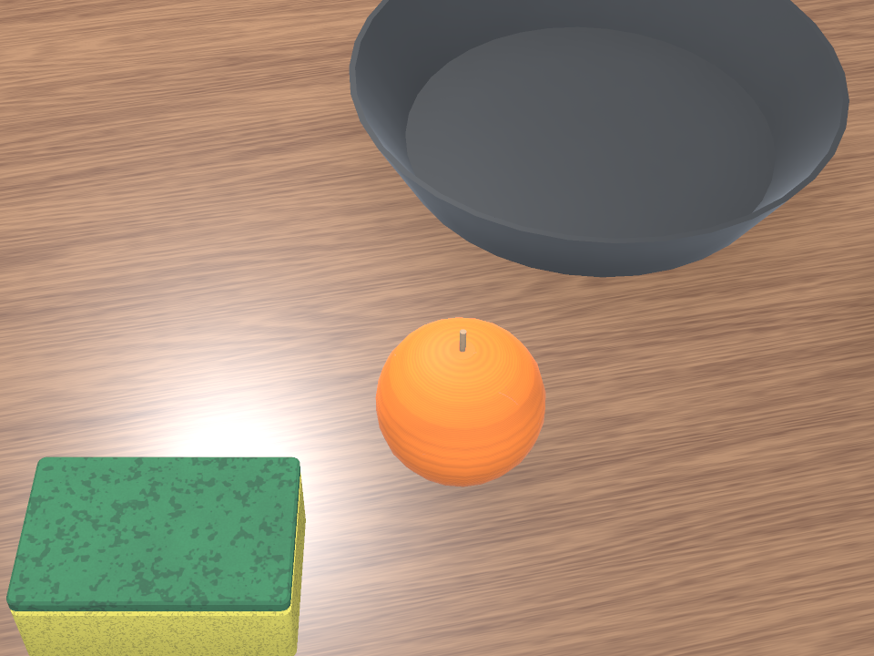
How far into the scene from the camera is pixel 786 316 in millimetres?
626

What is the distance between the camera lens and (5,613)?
0.520 metres

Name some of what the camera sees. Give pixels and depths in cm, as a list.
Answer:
- sponge (160,557): 49.1 cm

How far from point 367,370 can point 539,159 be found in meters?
0.157

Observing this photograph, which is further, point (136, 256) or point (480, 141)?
point (480, 141)

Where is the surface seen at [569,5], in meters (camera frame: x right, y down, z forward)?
(0.073, -0.177, 0.763)

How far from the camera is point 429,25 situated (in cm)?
73.3

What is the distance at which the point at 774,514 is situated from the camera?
1.817 ft

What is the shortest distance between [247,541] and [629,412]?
180 mm

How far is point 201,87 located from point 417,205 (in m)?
0.146

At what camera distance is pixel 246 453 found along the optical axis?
1.876ft

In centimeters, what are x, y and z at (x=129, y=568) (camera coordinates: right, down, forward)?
(-10.8, 8.4, 48.8)

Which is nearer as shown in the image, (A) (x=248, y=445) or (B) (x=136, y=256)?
(A) (x=248, y=445)

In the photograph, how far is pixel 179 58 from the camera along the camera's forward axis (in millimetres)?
750

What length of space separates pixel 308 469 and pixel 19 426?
0.123 m

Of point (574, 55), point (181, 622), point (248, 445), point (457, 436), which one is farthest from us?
point (574, 55)

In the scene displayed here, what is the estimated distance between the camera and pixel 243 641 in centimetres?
49.8

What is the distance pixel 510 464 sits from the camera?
21.10 inches
